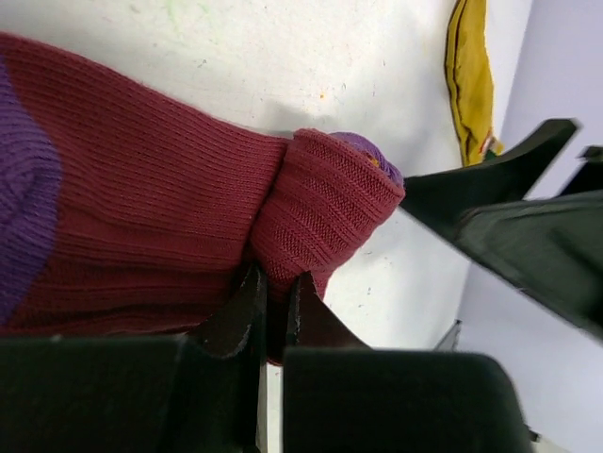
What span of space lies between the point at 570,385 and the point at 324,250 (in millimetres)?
738

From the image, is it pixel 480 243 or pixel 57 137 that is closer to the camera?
pixel 57 137

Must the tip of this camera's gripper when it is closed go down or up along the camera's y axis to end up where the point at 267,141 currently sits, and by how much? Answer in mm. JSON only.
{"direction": "up", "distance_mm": 51}

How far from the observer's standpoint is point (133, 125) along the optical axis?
0.100 meters

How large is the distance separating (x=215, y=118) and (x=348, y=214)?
2.34 inches

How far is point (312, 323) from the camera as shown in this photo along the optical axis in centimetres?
8.7

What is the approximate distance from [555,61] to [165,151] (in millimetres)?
731

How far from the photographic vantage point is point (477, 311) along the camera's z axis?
28.20 inches

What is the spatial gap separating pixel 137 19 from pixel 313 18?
88mm

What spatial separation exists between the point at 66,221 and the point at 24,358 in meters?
0.063

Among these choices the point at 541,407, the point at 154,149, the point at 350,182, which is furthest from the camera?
the point at 541,407

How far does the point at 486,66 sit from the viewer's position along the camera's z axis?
0.390 meters

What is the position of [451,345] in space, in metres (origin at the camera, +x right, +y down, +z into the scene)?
(0.290, 0.223, 0.701)

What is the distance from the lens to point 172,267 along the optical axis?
0.119 meters

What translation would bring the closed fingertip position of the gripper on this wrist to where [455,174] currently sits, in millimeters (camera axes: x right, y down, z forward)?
(94, -49, 59)

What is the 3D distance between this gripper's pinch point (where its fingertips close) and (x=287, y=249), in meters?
0.021

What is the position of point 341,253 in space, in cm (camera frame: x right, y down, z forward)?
(1.5, 0.9, 13.6)

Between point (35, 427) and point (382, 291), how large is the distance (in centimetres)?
31.4

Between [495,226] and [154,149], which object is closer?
[154,149]

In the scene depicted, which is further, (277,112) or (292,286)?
(277,112)

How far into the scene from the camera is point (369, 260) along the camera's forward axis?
28.5 cm

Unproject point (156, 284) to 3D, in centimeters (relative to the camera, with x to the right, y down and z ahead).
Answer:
(-4.5, 1.7, 11.5)

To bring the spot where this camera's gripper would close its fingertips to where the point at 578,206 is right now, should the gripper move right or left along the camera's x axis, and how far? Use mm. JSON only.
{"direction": "right", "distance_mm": 108}

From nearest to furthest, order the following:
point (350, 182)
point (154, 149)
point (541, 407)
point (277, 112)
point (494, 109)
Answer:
point (154, 149) < point (350, 182) < point (277, 112) < point (494, 109) < point (541, 407)

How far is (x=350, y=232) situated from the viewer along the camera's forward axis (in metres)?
0.132

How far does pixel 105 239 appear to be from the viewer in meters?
0.097

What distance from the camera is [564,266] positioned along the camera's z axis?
141 millimetres
